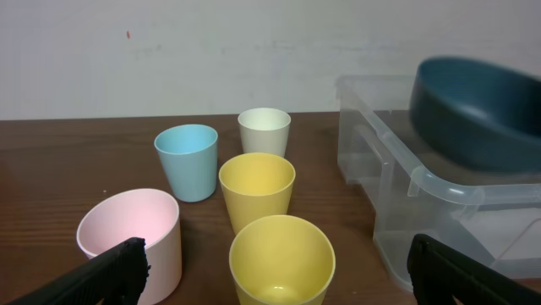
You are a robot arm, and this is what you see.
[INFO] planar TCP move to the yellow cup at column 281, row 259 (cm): right 0.9 / down 11.7
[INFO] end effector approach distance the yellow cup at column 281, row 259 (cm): 10.4
